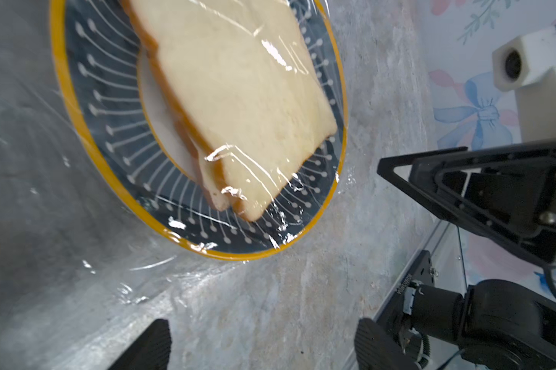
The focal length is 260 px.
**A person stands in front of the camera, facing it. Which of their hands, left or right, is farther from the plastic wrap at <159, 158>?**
left

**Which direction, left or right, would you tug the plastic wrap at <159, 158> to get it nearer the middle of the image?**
right

